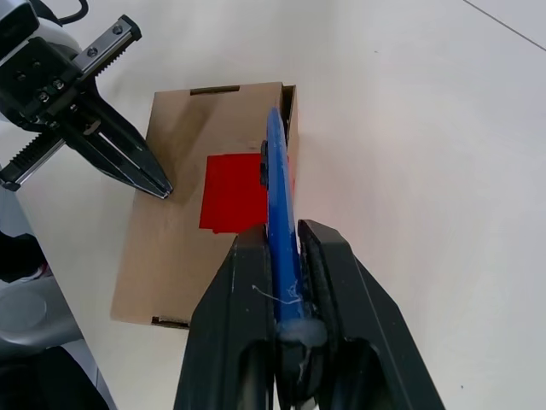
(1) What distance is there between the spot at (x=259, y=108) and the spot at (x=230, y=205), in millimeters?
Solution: Roughly 57 mm.
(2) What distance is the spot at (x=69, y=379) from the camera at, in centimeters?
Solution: Estimated at 38 cm.
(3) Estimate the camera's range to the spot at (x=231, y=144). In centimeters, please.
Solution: Its depth is about 19 cm.
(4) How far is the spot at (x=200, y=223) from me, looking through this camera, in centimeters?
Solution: Roughly 18 cm.
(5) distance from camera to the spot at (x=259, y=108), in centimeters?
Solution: Depth: 19 cm.
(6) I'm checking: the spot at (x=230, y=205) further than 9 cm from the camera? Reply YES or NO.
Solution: YES.
